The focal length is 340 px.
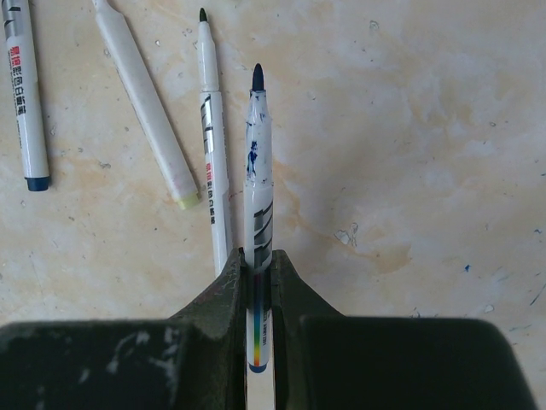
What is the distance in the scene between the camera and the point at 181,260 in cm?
18.1

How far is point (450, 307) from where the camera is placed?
0.17 m

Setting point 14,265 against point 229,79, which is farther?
point 14,265

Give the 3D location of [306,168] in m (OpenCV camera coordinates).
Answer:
(0.016, -0.019, 0.161)

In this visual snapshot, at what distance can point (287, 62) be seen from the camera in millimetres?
150

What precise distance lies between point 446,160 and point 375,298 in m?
0.08

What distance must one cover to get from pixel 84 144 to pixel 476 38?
0.19 meters

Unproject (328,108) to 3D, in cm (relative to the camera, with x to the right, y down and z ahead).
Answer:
(2.6, -4.5, 15.3)

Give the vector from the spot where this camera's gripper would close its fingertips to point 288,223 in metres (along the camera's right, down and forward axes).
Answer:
(0.012, -0.012, 0.020)

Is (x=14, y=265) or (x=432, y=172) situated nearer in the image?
(x=432, y=172)

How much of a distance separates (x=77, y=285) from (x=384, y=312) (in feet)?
0.57

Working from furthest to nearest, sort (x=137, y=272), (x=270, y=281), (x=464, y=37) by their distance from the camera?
1. (x=137, y=272)
2. (x=464, y=37)
3. (x=270, y=281)

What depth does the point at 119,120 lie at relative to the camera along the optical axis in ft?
0.54

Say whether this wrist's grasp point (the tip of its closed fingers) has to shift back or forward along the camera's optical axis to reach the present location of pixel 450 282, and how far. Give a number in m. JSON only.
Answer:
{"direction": "forward", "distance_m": 0.019}

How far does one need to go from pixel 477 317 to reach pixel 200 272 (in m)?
0.15

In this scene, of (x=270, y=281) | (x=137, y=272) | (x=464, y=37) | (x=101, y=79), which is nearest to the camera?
(x=270, y=281)

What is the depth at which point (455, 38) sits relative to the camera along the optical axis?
14.0 centimetres

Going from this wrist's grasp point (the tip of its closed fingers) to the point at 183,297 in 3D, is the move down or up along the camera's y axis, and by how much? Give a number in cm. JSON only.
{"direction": "down", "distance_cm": 3.0}

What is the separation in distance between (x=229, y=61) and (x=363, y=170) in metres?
0.08

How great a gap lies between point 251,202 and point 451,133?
0.10m

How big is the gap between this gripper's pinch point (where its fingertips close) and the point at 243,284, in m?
0.05

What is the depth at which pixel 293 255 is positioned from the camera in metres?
0.17

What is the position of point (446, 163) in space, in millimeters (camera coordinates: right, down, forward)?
(80, -20, 154)

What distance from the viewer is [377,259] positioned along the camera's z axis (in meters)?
0.17

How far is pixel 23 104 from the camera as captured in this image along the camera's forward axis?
0.16 m

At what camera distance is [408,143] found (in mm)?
153
